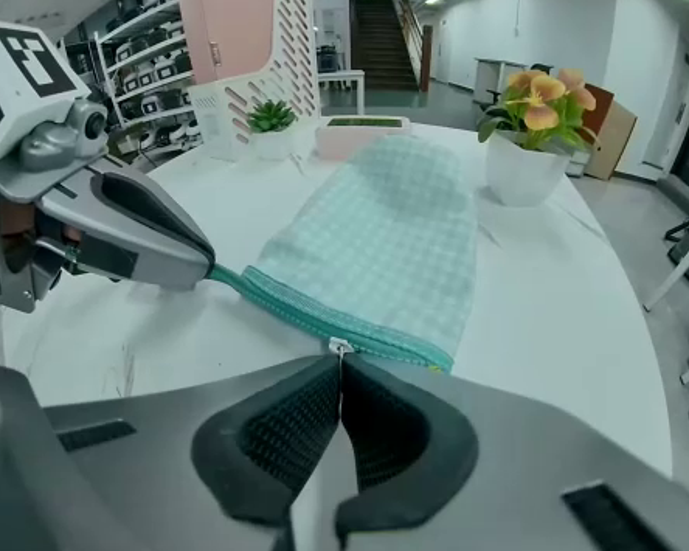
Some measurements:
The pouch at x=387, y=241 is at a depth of 0.156m.
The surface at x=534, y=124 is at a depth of 0.143m.
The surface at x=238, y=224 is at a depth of 0.220m.
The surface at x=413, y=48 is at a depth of 3.168m.
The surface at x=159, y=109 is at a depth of 2.043m.
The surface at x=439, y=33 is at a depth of 3.004m.
